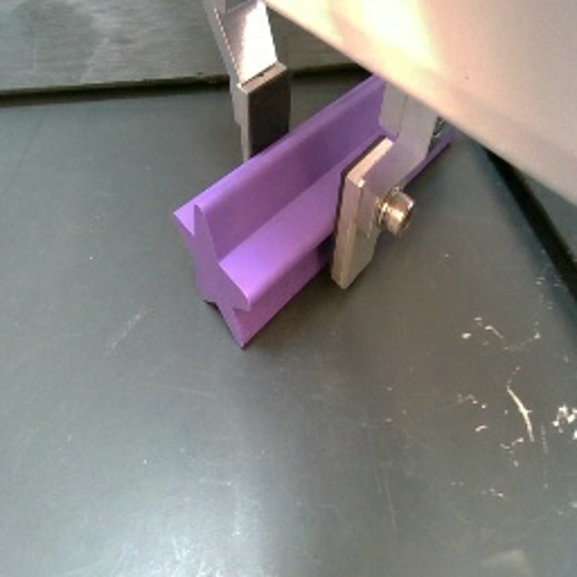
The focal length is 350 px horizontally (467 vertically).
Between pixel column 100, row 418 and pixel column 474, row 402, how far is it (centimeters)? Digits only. 12.5
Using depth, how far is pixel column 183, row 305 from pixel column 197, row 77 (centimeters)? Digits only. 13.1
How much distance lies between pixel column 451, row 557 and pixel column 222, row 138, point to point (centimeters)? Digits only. 17.5
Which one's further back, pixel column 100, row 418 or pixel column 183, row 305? pixel column 183, row 305
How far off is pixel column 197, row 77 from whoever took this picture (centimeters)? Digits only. 21.8
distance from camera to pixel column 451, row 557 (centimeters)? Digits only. 9.6
